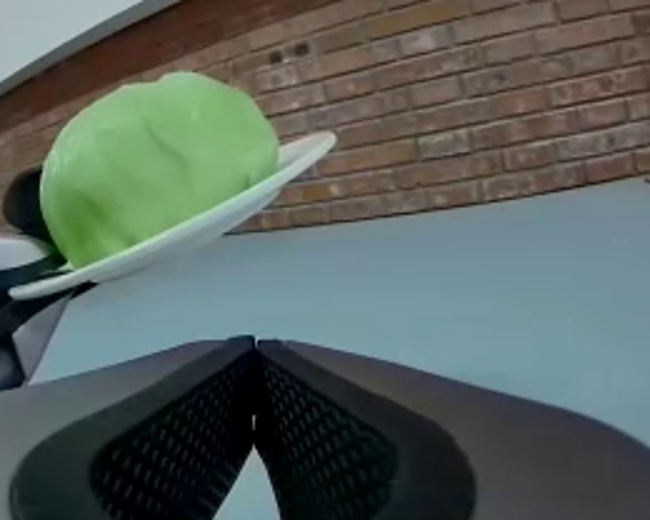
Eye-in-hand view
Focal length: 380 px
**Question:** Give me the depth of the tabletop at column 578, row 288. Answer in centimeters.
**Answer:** around 44.8 cm

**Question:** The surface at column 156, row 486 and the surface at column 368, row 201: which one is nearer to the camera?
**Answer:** the surface at column 156, row 486

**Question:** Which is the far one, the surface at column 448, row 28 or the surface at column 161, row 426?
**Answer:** the surface at column 448, row 28

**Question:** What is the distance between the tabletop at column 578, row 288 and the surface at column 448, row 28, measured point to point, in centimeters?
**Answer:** around 58.0 cm

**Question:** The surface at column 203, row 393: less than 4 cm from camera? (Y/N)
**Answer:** N

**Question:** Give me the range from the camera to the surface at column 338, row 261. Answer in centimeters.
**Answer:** around 71.3 cm

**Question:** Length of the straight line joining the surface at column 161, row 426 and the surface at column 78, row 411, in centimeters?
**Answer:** around 1.7 cm

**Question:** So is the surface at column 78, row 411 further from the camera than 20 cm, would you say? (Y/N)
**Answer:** N

